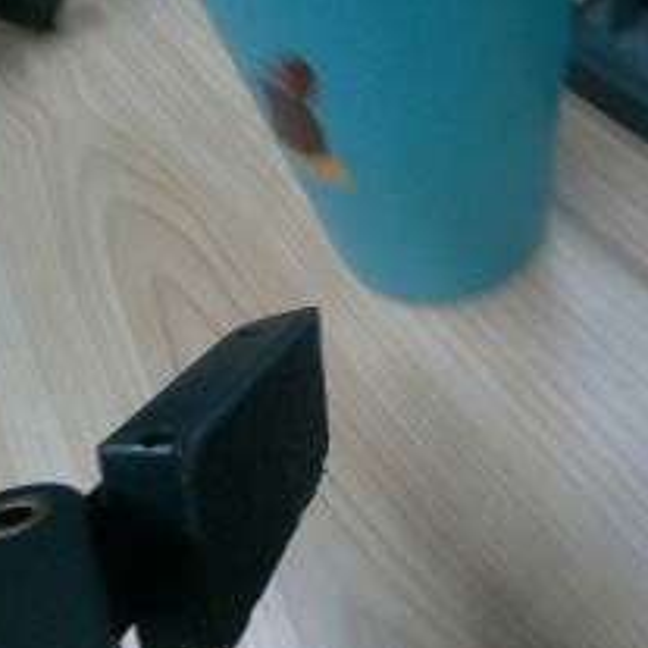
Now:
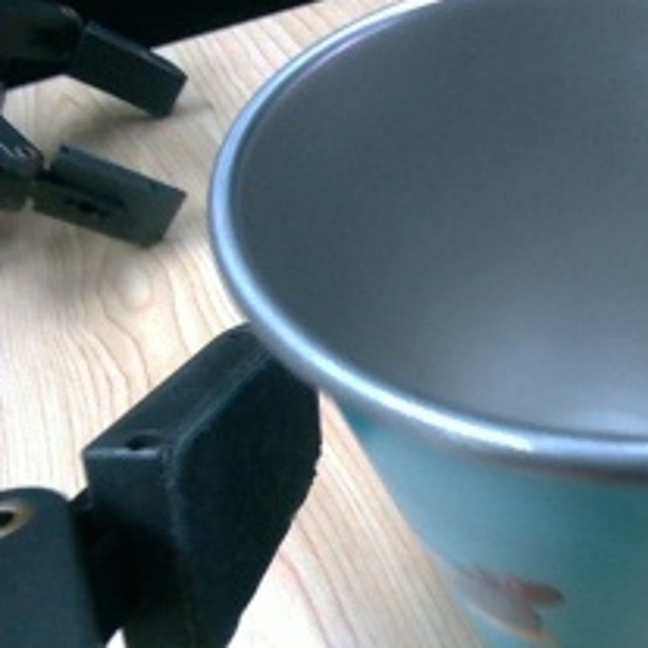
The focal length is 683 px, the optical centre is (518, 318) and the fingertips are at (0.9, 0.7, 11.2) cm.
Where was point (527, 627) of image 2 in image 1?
[317, 149]
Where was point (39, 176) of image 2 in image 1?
out of view
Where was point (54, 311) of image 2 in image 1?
out of view
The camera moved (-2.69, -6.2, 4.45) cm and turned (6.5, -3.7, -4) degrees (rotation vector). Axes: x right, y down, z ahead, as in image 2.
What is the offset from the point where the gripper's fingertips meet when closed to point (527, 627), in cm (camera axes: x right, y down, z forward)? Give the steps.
Match in image 1: (317, 149)
Lens distortion: small
Without the rotation = (317, 149) rotated by (-6.5, 3.7, 4) degrees = (377, 220)
Shift in y = 220 - 627 = -407 px
Pixels from centre = 220 - 318 = -98 px
Depth = (focal length · move down - pixels from centre · move ahead) / shift = (683 · (-6.2) - (-98) · 4.45) / (-407) = (-4234.6 - (-436.1)) / (-407) = -3798.5 / (-407) = 9.3 cm
Right of the camera = (x - centre x) · depth / focal length = (527 - 518) · 9.3 / 683 = 0.1 cm
Down from the camera = (y - centre y) · depth / focal length = (627 - 318) · 9.3 / 683 = 4.2 cm
Offset = (right, down, depth) - fingertips = (0.1, 4.2, 9.3) - (0.9, 0.7, 11.2) = (-0.8, 3.5, -1.9) cm
If I closed now, would that point be between the fingertips? no
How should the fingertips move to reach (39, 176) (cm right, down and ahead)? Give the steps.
Match in image 1: out of view, so can't triangulate
Estimated depth ≈ 20.5 cm
Right of the camera = (x - centre x) · depth / focal length = (39 - 518) · 20.5 / 683 = -14.4 cm
Down from the camera = (y - centre y) · depth / focal length = (176 - 318) · 20.5 / 683 = -4.3 cm
Offset = (right, down, depth) - fingertips = (-14.4, -4.3, 20.5) - (0.9, 0.7, 11.2) = (-15.3, -5.0, 9.3) cm
If I closed now, would that point be between the fingertips? no
